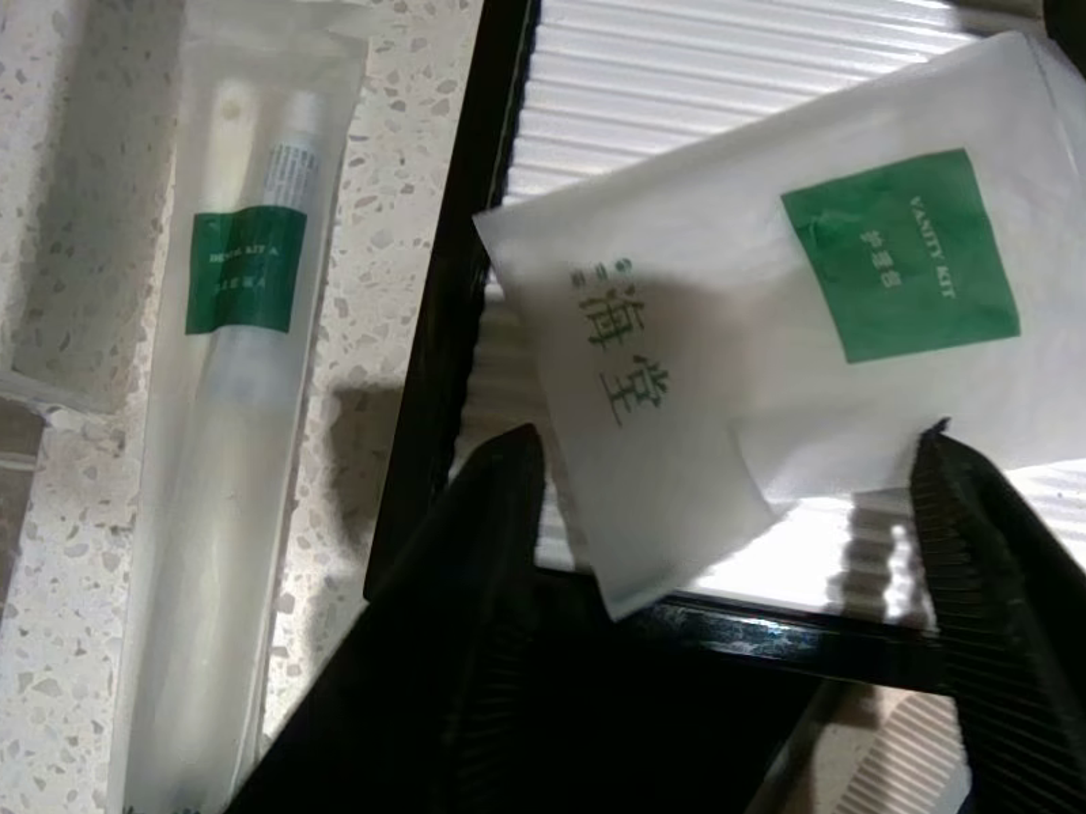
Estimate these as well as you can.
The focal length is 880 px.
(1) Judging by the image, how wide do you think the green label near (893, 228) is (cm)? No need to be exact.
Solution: approximately 3 cm
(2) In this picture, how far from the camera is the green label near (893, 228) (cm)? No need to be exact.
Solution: approximately 13 cm
